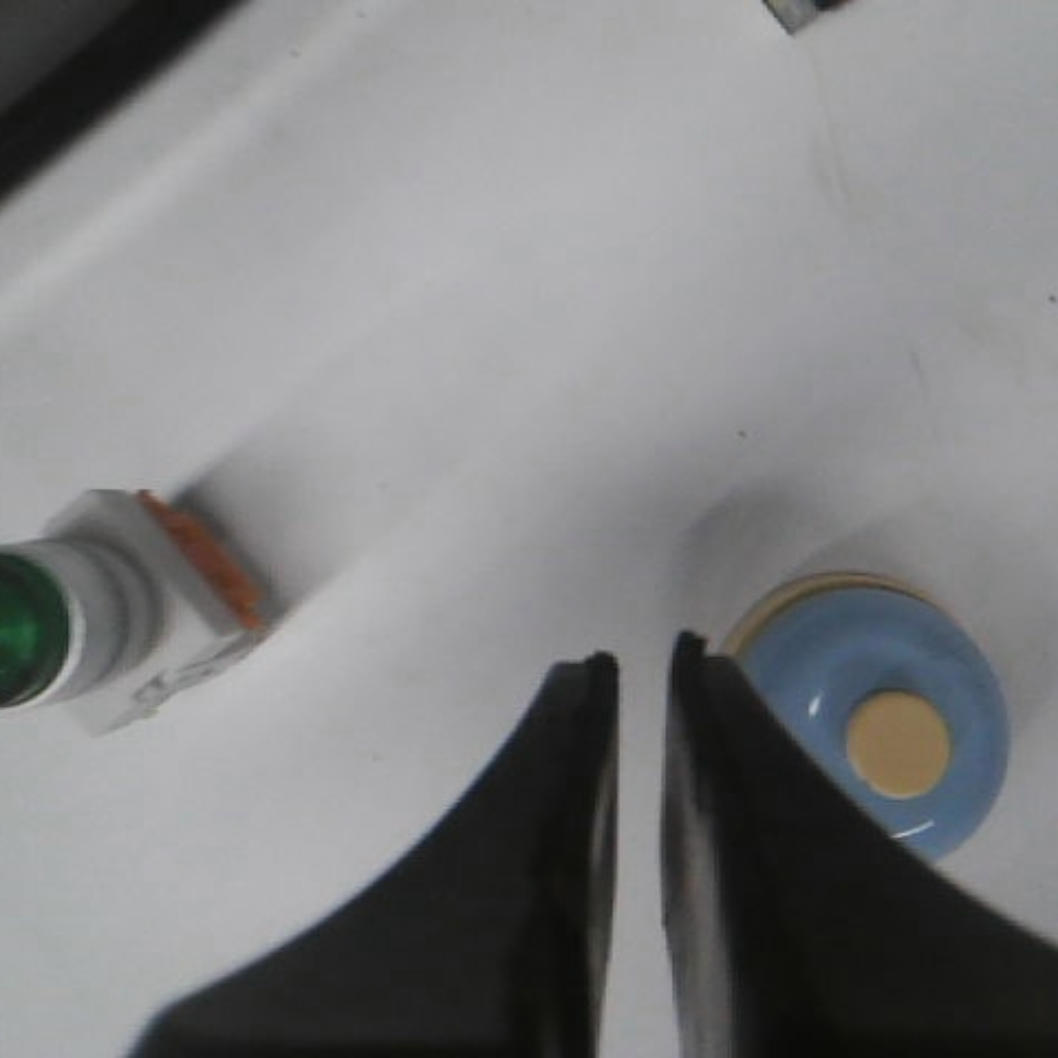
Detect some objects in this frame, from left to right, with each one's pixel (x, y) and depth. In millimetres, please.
1. black plastic part: [490, 937], 65 mm
2. blue tape roll: [818, 655], 222 mm

